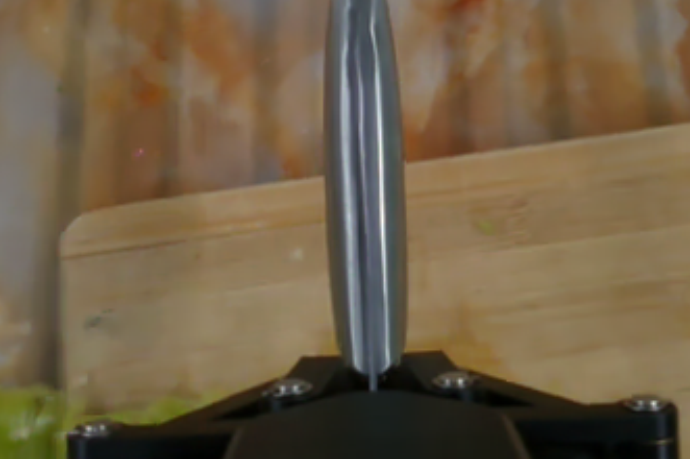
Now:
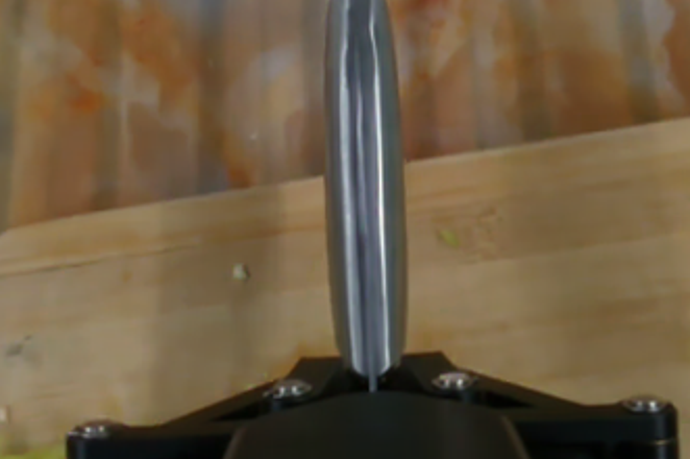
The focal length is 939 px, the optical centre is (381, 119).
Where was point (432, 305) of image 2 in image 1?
[468, 286]
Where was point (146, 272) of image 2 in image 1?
[215, 252]
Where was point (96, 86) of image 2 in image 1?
[159, 79]
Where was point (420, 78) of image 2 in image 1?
[455, 78]
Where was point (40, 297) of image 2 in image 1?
[119, 274]
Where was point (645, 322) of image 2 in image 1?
[657, 303]
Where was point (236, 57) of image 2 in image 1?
[288, 55]
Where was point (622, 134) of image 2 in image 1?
[640, 136]
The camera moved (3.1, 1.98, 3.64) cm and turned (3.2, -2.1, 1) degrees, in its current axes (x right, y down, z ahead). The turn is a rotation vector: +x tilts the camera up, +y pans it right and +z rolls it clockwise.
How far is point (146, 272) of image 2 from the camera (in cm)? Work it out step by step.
Match in image 1: (215, 252)
Lens distortion: small
With the camera's turn undone = (215, 252) rotated by (-3.2, 2.1, -1) degrees = (252, 308)
Disparity in x = 252 − 146 = 106 px
Pixels from centre = 252 − 381 = -129 px
Depth = (focal length × move right − pixels from centre × move ahead) ÷ disparity = (939 × 3.1 − (-129) × 3.64) ÷ 106 = (2910.9 − (-469.56)) ÷ 106 = 3380.46 ÷ 106 = 31.9 cm
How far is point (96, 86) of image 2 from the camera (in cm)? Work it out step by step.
Match in image 1: (159, 79)
Lens distortion: small
With the camera's turn undone = (159, 79) rotated by (-3.2, 2.1, -1) degrees = (195, 135)
Disparity in x = 195 − 96 = 99 px
Pixels from centre = 195 − 381 = -186 px
Depth = (focal length × move right − pixels from centre × move ahead) ÷ disparity = (939 × 3.1 − (-186) × 3.64) ÷ 99 = (2910.9 − (-677.04)) ÷ 99 = 3587.94 ÷ 99 = 36.2 cm
